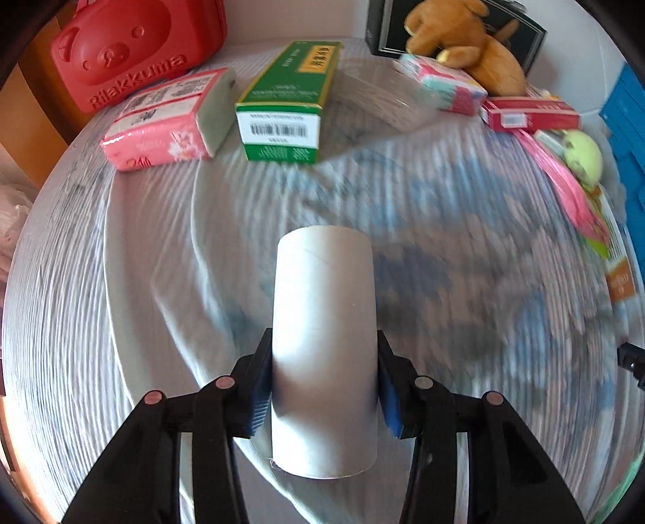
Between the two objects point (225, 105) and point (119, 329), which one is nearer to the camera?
point (119, 329)

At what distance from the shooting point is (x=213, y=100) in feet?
0.46

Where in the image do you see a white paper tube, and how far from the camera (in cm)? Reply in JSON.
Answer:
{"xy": [324, 338], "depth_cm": 8.6}

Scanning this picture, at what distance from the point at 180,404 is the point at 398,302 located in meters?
0.12

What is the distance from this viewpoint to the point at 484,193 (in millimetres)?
160

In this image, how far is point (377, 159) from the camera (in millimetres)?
167

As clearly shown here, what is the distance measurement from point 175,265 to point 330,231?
10.2cm

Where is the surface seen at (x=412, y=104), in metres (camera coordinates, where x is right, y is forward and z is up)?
(0.092, 0.198, 0.172)

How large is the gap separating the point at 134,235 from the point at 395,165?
0.20 m

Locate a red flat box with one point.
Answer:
(531, 115)

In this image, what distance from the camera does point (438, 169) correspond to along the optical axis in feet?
0.55

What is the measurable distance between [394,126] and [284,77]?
0.10 metres

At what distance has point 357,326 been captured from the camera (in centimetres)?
9.0

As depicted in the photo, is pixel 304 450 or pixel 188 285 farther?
pixel 188 285

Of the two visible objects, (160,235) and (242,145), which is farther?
(242,145)

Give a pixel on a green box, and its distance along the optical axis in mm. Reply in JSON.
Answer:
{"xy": [288, 100], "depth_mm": 118}

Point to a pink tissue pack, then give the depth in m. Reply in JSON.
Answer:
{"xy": [169, 120], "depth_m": 0.127}

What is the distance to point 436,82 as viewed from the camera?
0.551 ft

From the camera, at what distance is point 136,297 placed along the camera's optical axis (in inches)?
5.04

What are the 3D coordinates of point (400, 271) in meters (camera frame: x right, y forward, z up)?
(0.045, 0.137, 0.001)

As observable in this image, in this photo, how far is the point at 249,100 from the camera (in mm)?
119

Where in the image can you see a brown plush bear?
[471,48]

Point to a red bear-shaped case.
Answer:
(129,53)
